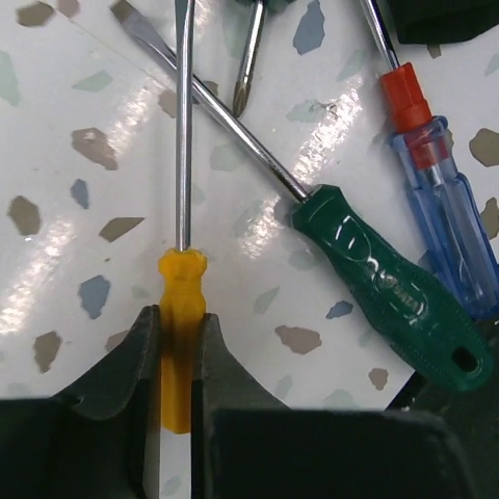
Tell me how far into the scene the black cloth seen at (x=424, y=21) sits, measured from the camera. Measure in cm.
13.6 cm

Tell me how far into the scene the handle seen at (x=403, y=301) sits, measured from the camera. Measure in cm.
14.6 cm

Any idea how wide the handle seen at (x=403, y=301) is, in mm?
26 mm

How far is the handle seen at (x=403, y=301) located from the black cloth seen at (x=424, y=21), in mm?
97 mm

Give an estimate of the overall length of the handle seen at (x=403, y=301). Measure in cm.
9.3 cm

